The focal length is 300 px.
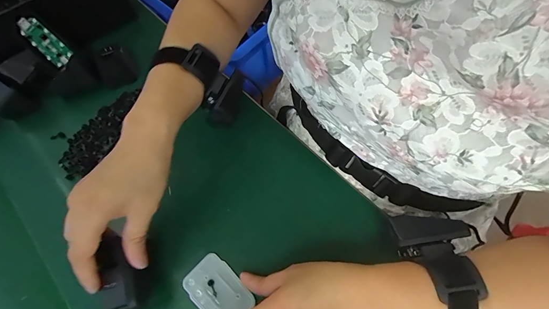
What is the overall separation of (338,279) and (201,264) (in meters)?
0.142

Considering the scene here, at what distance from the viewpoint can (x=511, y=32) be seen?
0.433 feet

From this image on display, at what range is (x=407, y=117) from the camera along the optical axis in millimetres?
182

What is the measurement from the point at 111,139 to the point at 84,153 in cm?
3.4

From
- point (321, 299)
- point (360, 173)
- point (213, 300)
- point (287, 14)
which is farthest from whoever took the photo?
point (360, 173)

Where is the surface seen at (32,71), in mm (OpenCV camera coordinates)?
(-321, -110, 391)

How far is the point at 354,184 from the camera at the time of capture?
334 millimetres

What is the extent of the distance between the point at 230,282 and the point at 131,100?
273 mm

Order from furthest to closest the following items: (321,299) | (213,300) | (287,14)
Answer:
(213,300) → (321,299) → (287,14)

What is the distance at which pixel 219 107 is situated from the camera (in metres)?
0.323

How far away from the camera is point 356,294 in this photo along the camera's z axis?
23.2 cm

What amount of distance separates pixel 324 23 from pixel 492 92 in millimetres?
103

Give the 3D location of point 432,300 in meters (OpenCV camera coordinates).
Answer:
(0.118, 0.109, 0.220)

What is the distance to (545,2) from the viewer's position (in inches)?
4.81

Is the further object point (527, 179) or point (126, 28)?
point (126, 28)

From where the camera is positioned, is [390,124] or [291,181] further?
[291,181]

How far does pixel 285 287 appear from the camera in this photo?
0.797 feet

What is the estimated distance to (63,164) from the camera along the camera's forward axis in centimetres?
36.2

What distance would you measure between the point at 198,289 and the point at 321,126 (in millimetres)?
211

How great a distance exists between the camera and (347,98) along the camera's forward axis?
200mm

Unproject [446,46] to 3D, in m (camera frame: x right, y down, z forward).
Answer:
(0.090, -0.057, 0.156)

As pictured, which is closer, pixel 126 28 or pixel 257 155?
pixel 257 155

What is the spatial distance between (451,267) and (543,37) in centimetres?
17.2
